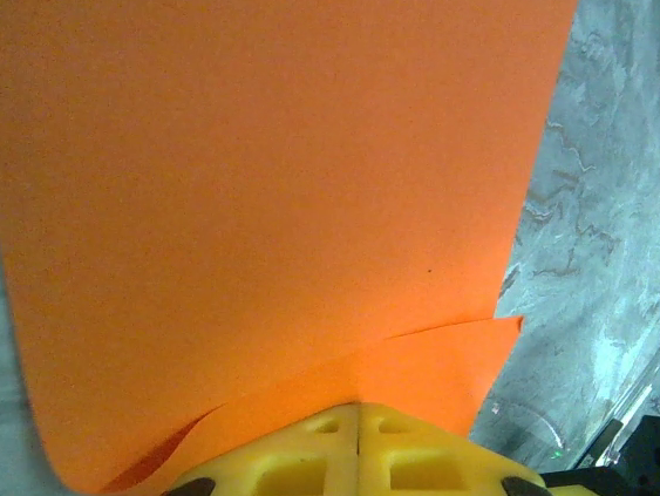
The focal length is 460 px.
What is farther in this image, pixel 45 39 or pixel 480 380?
pixel 480 380

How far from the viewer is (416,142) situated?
0.077 metres

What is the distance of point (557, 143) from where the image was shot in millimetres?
117

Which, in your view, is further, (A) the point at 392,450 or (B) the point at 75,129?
(A) the point at 392,450

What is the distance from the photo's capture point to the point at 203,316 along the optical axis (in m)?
0.061

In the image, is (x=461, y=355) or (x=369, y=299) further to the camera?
(x=461, y=355)

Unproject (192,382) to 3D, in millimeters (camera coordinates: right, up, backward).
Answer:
(-19, -18, -63)

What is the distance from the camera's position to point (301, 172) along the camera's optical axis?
63mm

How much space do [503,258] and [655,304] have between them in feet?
1.045

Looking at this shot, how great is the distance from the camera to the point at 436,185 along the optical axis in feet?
0.283

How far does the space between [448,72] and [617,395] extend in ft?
1.331

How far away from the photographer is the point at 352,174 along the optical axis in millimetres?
70

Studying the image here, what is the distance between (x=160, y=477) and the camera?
6.5cm

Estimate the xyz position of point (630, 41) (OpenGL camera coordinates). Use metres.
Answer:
(0.085, 0.059, -0.128)

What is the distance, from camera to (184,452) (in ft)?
0.217

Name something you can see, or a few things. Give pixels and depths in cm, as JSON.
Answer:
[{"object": "paper", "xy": [272, 187], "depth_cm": 6.0}]
